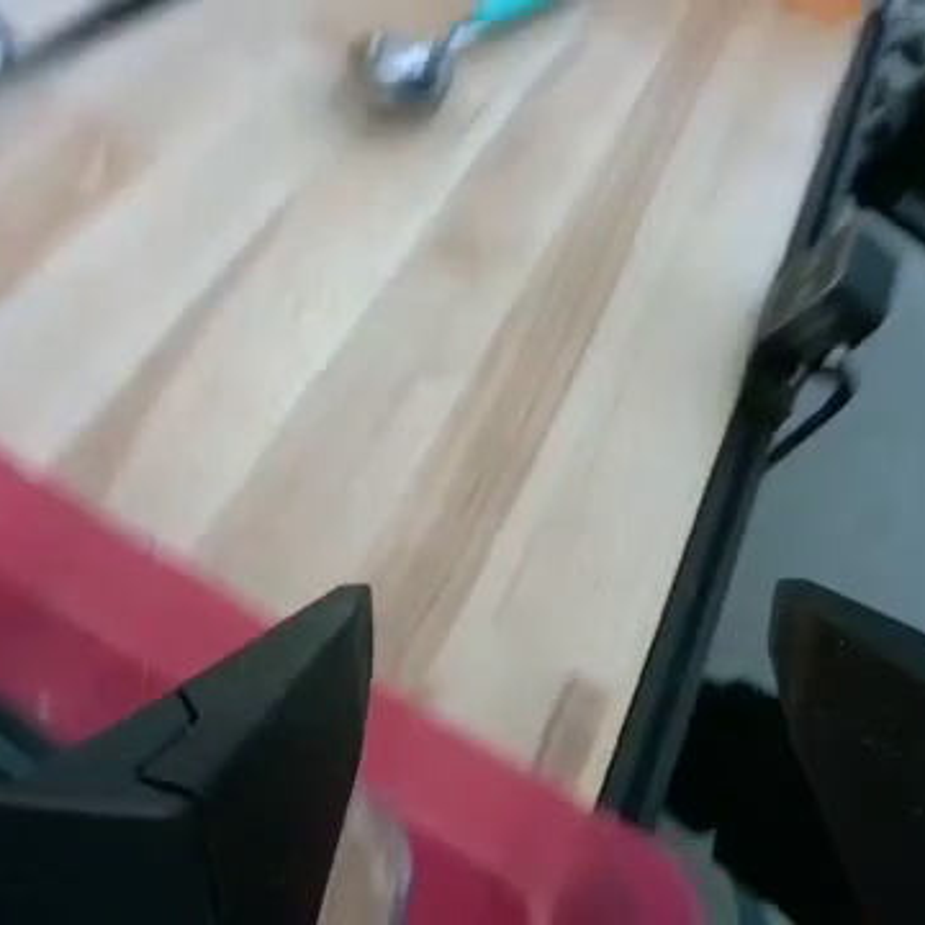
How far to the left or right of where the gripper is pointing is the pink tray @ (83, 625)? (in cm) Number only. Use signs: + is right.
-11.9

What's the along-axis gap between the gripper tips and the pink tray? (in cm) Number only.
9.4

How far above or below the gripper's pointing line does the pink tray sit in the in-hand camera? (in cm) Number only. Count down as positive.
5.8

